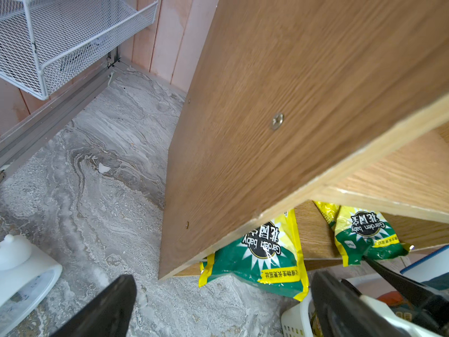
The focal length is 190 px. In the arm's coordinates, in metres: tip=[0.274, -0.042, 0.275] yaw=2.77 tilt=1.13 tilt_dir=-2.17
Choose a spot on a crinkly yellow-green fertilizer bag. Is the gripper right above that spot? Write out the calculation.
Crinkly yellow-green fertilizer bag: at (263, 257)
Spot straight below the gripper: (150, 303)
Error right in the picture ~ 0.072 m
Error up in the picture ~ 0.028 m
Picture right, in the arm's axes = (cos(yaw), sin(yaw)) = (cos(2.77), sin(2.77)) = (-0.932, 0.363)
Picture up, in the arm's axes = (-sin(yaw), cos(yaw)) = (-0.363, -0.932)
Move = error right * picture right + error up * picture up = 0.072 * (-0.932, 0.363) + 0.028 * (-0.363, -0.932) = (-0.077, 0.000) m
New position = tip + move = (0.274, -0.042) + (-0.077, 0.000) = (0.197, -0.042) m
Distance to move = sqrt((-0.077)**2 + 0.000**2) = 0.077 m
Lined up (within 0.02 m)? 0.077 >= 0.02, so no
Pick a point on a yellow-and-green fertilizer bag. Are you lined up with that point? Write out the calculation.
Yellow-and-green fertilizer bag: at (366, 235)
Spot straight below the gripper: (150, 303)
Error right in the picture ~ 0.243 m
Error up in the picture ~ 0.069 m
Picture right, in the arm's axes = (cos(yaw), sin(yaw)) = (cos(2.77), sin(2.77)) = (-0.932, 0.363)
Picture up, in the arm's axes = (-sin(yaw), cos(yaw)) = (-0.363, -0.932)
Move = error right * picture right + error up * picture up = 0.243 * (-0.932, 0.363) + 0.069 * (-0.363, -0.932) = (-0.252, 0.024) m
New position = tip + move = (0.274, -0.042) + (-0.252, 0.024) = (0.022, -0.018) m
Distance to move = sqrt((-0.252)**2 + 0.024**2) = 0.253 m
Lined up (within 0.02 m)? 0.253 >= 0.02, so no
